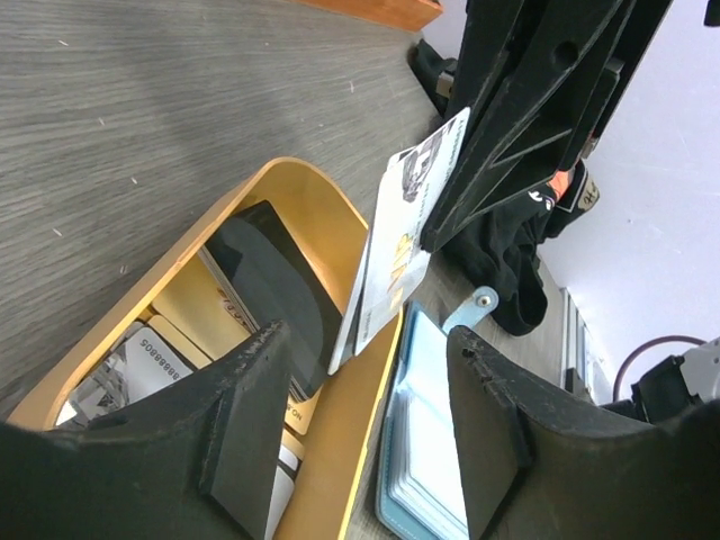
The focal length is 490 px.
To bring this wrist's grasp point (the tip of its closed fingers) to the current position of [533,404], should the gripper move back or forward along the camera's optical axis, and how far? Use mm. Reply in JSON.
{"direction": "back", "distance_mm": 70}

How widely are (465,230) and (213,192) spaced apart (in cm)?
22.5

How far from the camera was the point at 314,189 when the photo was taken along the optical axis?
24.4cm

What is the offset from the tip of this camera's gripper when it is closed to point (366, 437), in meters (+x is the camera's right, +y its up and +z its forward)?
(0.000, -0.047, 0.041)

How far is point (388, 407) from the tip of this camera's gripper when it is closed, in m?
0.147

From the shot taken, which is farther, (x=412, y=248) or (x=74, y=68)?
(x=74, y=68)

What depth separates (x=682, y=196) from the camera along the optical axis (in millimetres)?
669

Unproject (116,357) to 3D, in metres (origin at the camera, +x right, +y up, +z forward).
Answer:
(-0.077, -0.028, 0.155)

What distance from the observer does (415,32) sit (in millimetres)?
651

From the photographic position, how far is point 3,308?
15.0cm

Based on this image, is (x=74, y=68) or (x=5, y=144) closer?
(x=5, y=144)

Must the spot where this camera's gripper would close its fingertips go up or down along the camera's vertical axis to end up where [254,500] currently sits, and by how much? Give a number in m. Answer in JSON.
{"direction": "down", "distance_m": 0.028}

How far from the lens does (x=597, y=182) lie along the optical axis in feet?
2.317

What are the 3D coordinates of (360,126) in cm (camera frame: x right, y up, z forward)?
(0.1, 11.9, 40.3)

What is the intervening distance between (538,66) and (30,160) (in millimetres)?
180

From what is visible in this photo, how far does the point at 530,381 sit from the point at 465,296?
35.2 cm

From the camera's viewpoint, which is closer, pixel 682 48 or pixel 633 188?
pixel 682 48

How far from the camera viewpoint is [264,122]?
297mm

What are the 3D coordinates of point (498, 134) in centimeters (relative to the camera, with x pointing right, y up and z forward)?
(4.9, 4.8, 17.1)

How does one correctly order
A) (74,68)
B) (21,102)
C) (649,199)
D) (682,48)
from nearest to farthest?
(21,102) < (74,68) < (682,48) < (649,199)

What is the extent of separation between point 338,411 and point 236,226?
3.66 inches

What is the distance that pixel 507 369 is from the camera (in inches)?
3.89

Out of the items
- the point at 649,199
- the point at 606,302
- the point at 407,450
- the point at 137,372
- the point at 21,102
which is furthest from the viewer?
the point at 606,302

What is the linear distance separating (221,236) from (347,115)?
8.58 inches

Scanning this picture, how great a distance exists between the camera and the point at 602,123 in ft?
0.664

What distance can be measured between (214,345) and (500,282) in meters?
0.266

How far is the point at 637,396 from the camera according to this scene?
503mm
